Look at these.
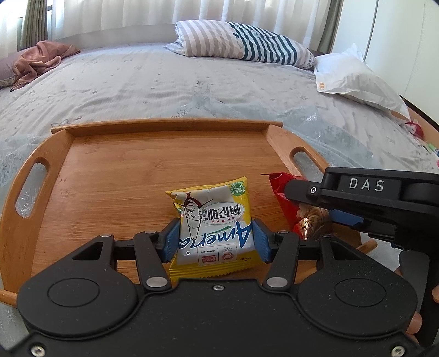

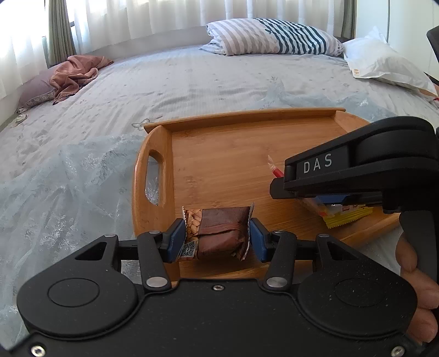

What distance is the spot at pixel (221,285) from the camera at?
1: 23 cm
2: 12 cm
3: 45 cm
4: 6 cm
4: 6 cm
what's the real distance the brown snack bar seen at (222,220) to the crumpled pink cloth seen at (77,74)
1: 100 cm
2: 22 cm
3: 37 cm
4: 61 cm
1: 100 cm
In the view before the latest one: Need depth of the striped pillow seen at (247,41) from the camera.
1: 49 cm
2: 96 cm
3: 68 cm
2: 96 cm
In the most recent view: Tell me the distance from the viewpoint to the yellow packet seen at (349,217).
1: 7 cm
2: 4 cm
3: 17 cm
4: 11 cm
3: 17 cm
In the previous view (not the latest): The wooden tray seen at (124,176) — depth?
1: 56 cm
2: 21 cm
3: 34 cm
2: 21 cm
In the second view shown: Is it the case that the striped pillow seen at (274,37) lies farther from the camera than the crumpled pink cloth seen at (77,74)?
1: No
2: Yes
2: Yes
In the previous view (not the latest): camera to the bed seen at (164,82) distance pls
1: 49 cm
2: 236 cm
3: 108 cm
1: 49 cm
